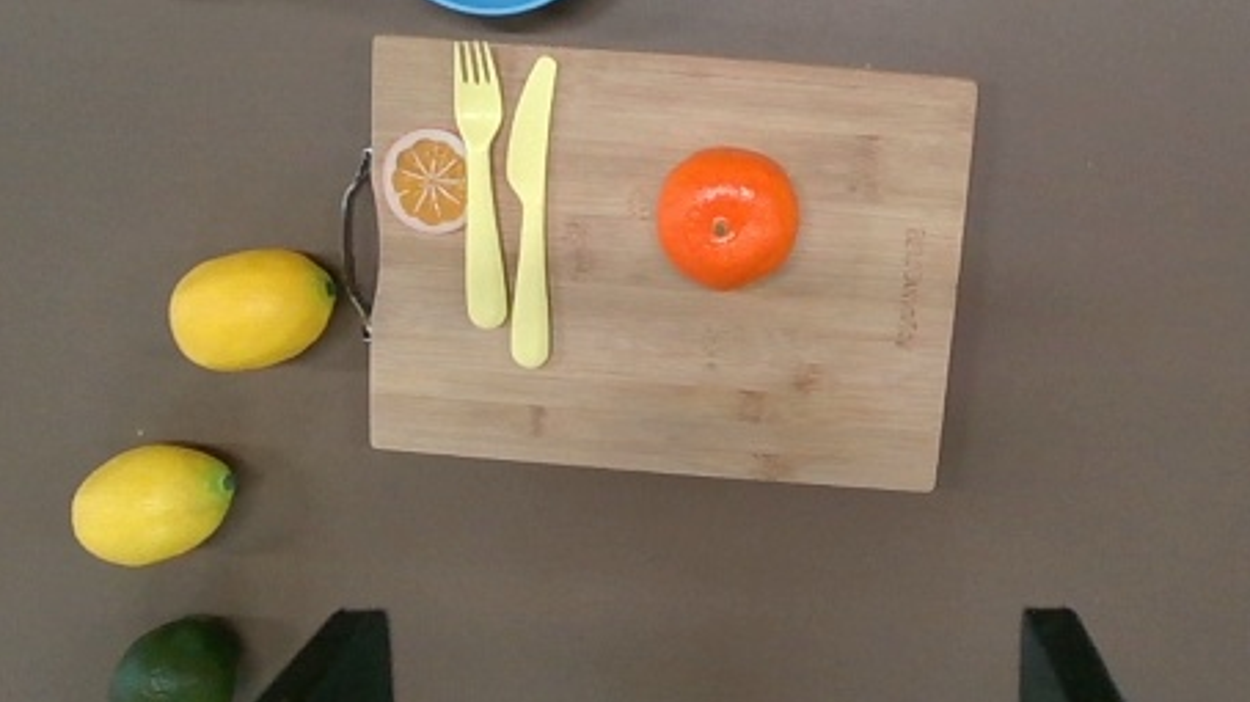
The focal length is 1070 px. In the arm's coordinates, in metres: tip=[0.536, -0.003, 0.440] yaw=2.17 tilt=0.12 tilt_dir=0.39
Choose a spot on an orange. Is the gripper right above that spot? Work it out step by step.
Orange: pixel (728, 202)
Where the gripper would land: (775, 196)
Gap right in the picture ≈ -0.024 m
Gap up in the picture ≈ -0.002 m
Picture right, in the arm's axes = (cos(yaw), sin(yaw)) = (cos(2.17), sin(2.17)) = (-0.564, 0.826)
Picture up, in the arm's axes = (-sin(yaw), cos(yaw)) = (-0.826, -0.564)
Move = gap right × picture right + gap up × picture up = -0.024 × (-0.564, 0.826) + (-0.002) × (-0.826, -0.564) = (0.015, -0.019) m
Goal = tip + move = (0.536, -0.003) + (0.015, -0.019) = (0.551, -0.022) m
Length of the move = √(0.015² + (-0.019)²) = 0.024 m
Lined up (within 0.02 m)? 0.024 ≥ 0.02, so no
